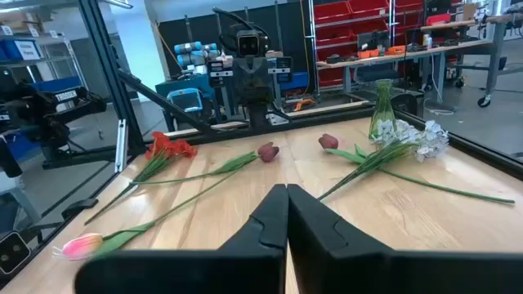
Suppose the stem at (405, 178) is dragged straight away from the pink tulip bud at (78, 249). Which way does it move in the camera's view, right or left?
right
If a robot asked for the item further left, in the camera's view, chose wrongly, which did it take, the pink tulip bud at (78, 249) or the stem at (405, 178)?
the stem
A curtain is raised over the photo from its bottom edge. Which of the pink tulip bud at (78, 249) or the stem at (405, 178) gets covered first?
the pink tulip bud
